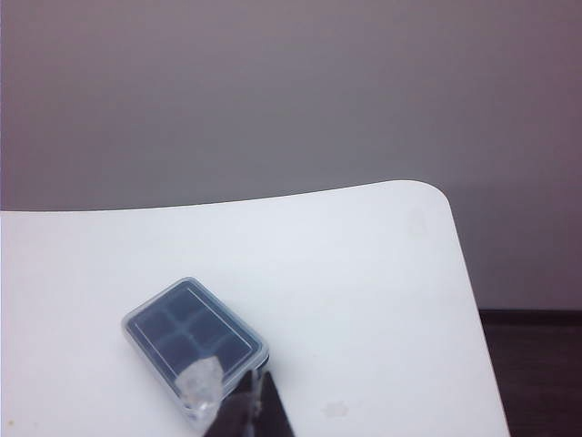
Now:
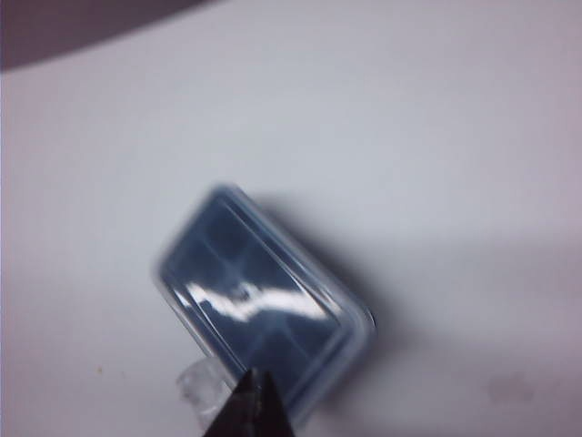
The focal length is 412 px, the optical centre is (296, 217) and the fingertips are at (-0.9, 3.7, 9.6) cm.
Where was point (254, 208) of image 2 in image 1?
[208, 290]
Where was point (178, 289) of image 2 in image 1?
[138, 337]
